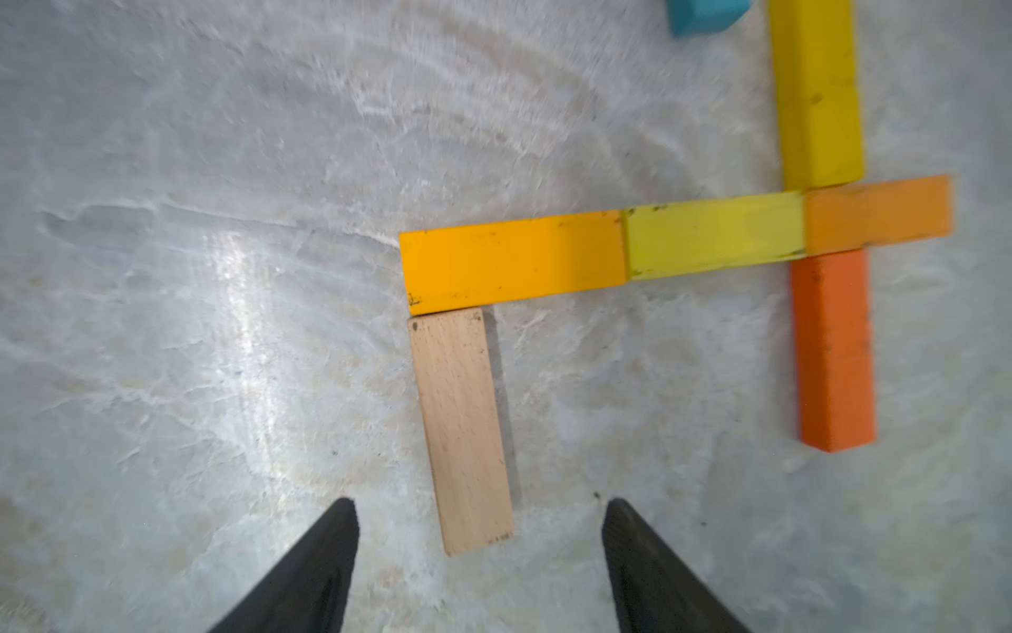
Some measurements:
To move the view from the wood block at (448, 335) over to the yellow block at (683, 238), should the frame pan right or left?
right
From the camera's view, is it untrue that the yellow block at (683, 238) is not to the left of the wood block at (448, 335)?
no
